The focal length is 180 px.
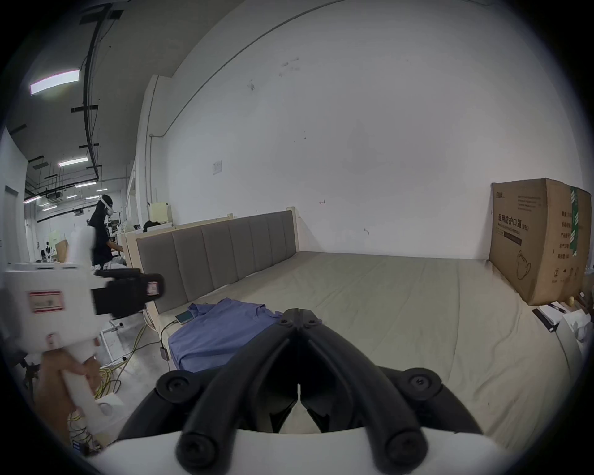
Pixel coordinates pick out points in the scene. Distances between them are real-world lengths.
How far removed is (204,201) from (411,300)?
2.584 m

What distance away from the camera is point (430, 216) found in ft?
2.975

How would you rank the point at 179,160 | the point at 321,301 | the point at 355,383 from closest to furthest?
the point at 355,383
the point at 321,301
the point at 179,160

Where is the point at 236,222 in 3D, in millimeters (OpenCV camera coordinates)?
(-346, -91, 972)

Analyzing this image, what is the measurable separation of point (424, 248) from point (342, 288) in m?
0.686

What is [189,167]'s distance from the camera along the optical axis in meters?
2.437

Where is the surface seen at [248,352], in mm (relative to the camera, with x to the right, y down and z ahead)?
(-21, 49, 64)

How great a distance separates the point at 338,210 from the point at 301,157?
0.534m

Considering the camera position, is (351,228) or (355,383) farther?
(351,228)

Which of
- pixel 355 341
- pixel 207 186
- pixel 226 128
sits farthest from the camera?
pixel 207 186

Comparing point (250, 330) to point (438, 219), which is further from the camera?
point (438, 219)

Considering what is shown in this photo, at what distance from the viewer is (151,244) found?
0.580 metres

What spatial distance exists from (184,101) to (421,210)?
13.011 ft

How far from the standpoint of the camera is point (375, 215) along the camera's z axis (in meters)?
1.121

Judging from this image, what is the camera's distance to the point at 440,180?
821mm

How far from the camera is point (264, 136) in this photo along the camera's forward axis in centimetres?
150.0

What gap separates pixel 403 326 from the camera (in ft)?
1.432

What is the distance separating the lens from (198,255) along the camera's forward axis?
773mm

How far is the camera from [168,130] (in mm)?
2942

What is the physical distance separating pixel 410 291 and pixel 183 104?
164.73 inches

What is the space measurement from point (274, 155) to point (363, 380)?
1654mm

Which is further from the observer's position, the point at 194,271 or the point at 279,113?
the point at 279,113

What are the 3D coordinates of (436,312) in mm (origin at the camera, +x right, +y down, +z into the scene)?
(482, 257, 443)
